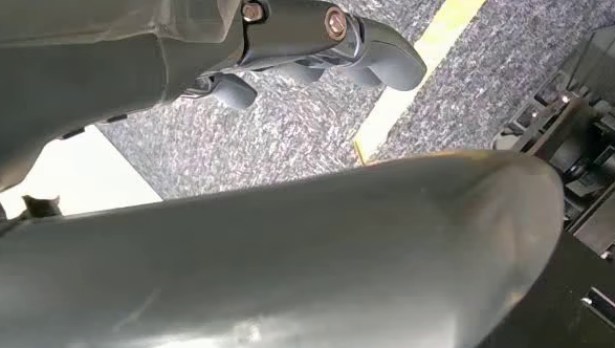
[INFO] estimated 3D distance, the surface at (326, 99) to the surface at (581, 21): 477 mm
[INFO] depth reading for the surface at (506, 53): 672 mm
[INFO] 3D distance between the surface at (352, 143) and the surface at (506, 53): 360 mm
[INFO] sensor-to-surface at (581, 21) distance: 592 mm
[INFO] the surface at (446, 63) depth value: 746 mm
